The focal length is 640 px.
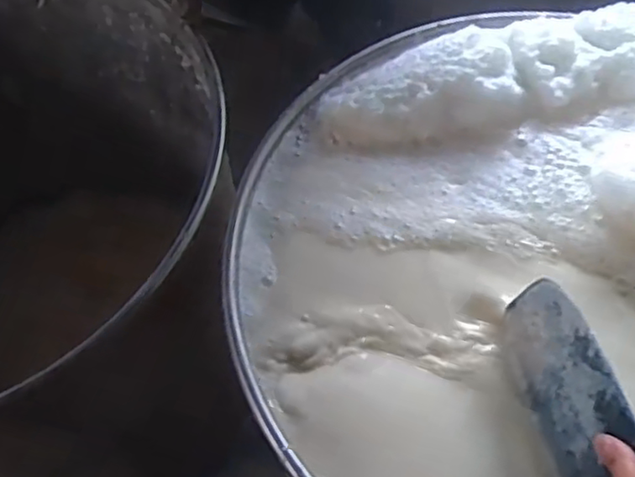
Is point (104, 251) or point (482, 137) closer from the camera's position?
point (482, 137)

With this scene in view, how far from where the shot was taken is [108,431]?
1.134 meters

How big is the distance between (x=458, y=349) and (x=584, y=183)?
0.891 ft

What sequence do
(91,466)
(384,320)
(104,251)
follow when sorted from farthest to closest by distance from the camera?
1. (104,251)
2. (91,466)
3. (384,320)

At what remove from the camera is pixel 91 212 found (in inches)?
64.38

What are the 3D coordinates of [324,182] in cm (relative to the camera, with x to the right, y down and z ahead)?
(0.9, -7.4, 86.6)

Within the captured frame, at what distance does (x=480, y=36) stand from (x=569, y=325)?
446 mm

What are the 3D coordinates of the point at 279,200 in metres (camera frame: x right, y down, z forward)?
(-0.051, -0.048, 0.848)

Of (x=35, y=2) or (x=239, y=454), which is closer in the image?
(x=35, y=2)

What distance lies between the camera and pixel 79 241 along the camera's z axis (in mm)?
1647

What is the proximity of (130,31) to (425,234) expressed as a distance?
2.224ft

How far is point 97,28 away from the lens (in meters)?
1.210

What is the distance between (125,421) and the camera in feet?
3.794

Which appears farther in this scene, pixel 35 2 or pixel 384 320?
pixel 35 2

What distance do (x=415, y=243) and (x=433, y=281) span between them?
5.4 centimetres

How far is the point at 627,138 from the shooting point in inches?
32.90

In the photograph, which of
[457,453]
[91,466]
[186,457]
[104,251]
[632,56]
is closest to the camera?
[457,453]

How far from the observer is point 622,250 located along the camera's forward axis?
78.9 cm

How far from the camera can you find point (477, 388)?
727 mm

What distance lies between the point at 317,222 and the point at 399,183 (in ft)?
0.398

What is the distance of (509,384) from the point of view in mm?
722

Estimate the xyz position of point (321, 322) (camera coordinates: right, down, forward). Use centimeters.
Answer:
(0.4, 10.2, 75.9)

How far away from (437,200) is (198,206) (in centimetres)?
30.6
